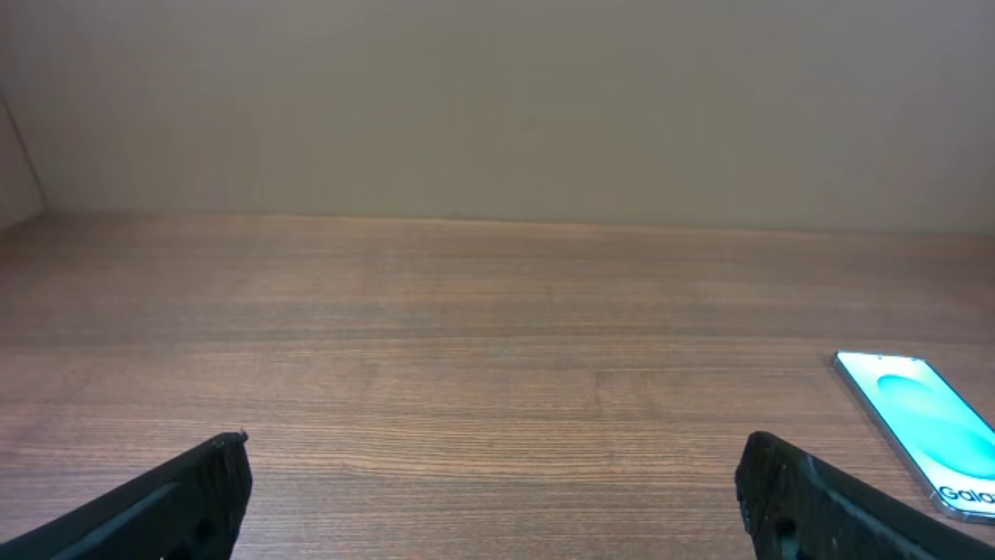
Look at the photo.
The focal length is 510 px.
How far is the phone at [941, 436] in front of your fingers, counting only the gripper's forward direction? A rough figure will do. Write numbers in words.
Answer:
seven inches
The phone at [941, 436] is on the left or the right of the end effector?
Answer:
right
